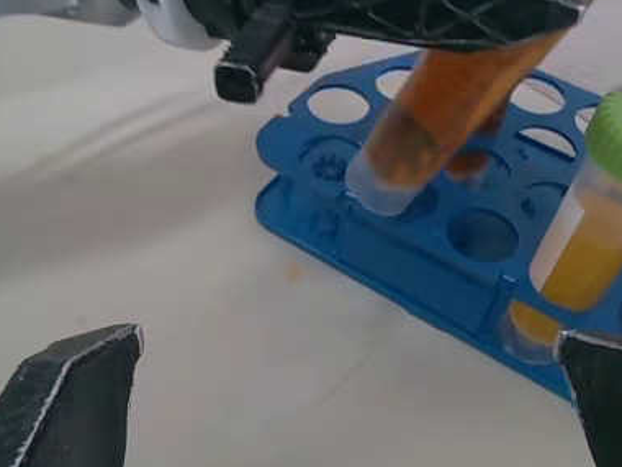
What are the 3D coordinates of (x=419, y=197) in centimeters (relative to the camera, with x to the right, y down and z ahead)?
(4.3, -1.4, 25.6)

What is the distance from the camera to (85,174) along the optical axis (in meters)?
0.322

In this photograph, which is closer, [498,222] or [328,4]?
[328,4]

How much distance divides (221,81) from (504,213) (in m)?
0.139

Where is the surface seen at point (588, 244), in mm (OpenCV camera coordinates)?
(88, 4, 207)

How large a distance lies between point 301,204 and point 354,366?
0.240 feet

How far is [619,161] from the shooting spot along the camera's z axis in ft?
0.579

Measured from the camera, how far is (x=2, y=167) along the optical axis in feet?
1.050

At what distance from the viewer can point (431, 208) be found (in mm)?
255

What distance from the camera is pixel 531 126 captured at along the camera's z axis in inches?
11.38

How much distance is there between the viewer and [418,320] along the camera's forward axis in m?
0.282

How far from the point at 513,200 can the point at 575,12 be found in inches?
4.24

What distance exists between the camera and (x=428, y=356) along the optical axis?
27.3 centimetres

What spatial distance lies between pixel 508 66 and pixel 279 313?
143 mm

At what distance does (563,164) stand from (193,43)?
0.545 feet

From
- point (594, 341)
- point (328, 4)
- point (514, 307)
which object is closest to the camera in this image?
point (594, 341)

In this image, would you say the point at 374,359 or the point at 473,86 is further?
the point at 374,359

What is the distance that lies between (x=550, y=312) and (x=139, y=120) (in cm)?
23.2

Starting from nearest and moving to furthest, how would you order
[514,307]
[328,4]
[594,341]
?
[594,341] → [328,4] → [514,307]

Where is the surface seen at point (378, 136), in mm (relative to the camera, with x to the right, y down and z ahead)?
(24, -34, 234)

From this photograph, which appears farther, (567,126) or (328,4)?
(567,126)

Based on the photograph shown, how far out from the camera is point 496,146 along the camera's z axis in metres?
0.279

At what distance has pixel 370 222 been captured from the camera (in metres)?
0.252
